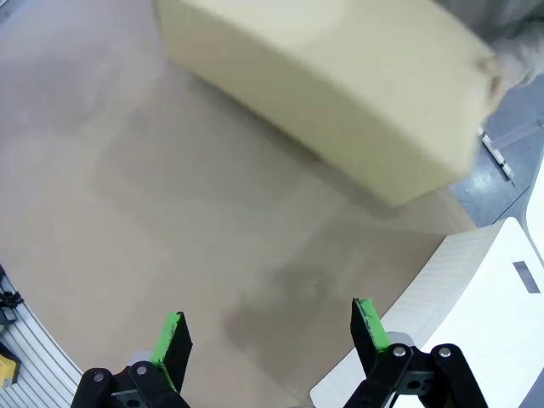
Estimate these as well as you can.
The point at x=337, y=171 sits 39.7 centimetres from the camera.
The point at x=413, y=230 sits 38.2 centimetres from the camera.
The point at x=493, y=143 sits 118.8 centimetres from the camera.
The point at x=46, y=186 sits 43.2 centimetres from the camera.
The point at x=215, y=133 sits 41.5 centimetres from the camera.
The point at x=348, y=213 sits 39.0 centimetres from the camera.
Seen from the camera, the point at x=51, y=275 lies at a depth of 41.4 centimetres.
